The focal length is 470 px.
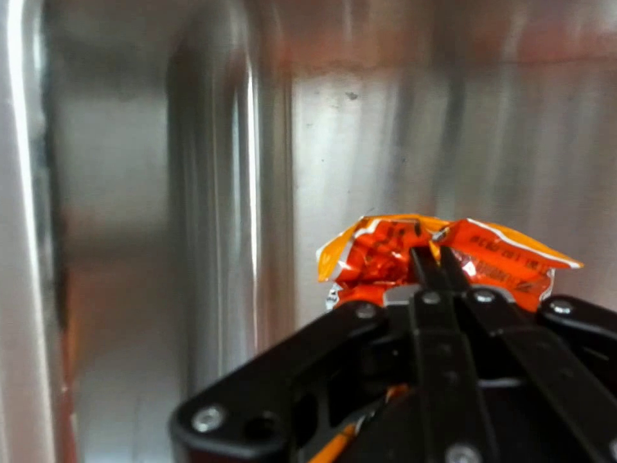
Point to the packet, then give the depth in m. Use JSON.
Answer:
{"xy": [373, 258], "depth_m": 0.166}

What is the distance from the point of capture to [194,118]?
0.21 meters

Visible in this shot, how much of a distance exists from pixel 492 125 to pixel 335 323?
144mm

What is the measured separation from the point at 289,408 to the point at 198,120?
0.483ft

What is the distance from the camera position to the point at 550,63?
203 millimetres

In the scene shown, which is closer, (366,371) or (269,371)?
(269,371)

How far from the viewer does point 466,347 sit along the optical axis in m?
0.10

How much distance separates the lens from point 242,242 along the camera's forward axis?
0.733 ft

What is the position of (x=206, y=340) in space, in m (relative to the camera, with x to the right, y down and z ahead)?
(-0.046, 0.050, 0.219)

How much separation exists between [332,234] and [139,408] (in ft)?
0.37

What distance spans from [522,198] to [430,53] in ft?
0.26

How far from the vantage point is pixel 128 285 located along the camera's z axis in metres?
0.18

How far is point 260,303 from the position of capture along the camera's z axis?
0.751 ft

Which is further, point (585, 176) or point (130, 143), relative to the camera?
point (585, 176)

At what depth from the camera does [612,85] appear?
198mm

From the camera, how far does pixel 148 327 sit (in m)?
0.19

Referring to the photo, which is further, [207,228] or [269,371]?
[207,228]

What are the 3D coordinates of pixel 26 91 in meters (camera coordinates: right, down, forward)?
(-0.081, -0.040, 0.144)
